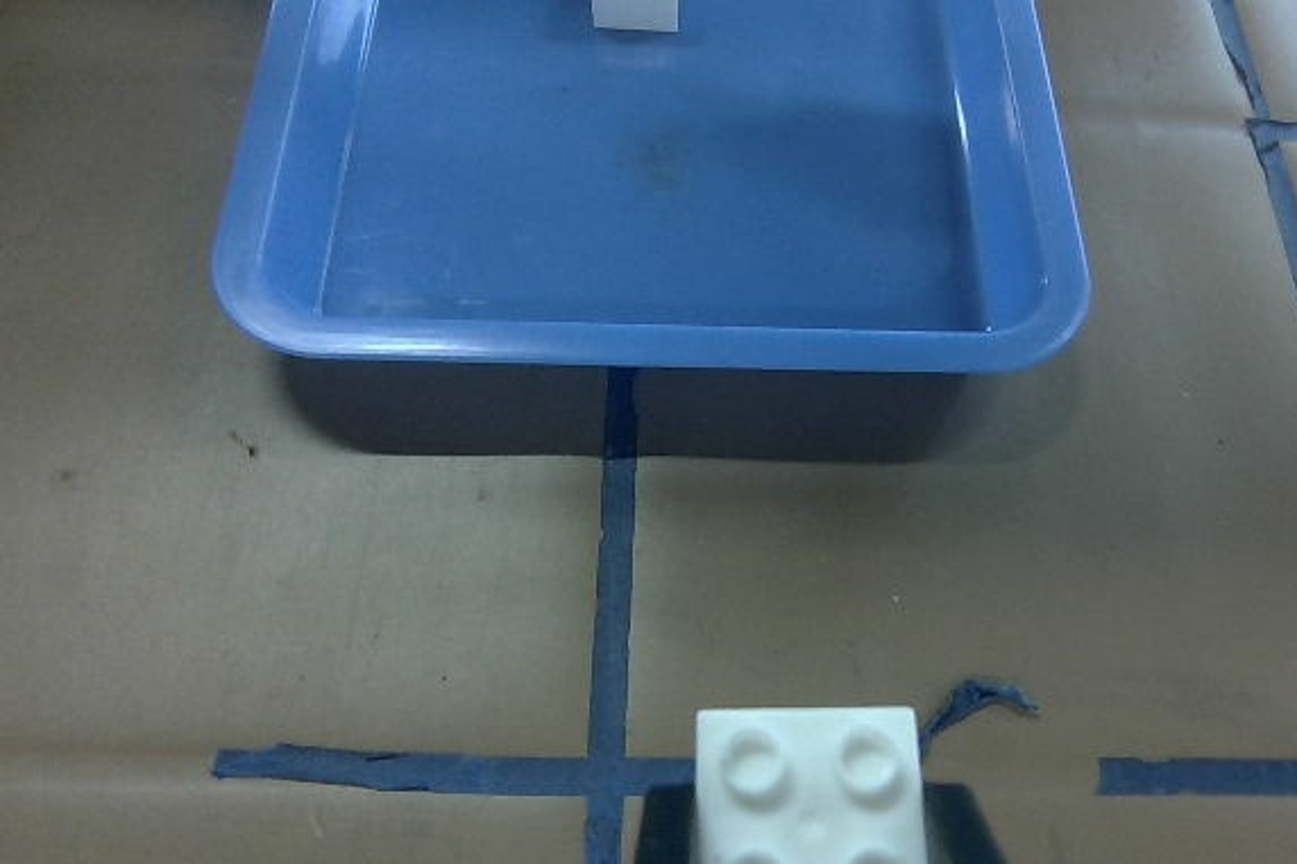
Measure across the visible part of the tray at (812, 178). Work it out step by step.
Actual size ≈ 26.0 cm
Edges: (239, 149), (1062, 149)
Size in pixels = 1062 - 239 = 823 px
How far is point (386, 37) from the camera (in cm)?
38.5
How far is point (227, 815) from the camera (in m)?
0.27
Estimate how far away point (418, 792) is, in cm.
27.4
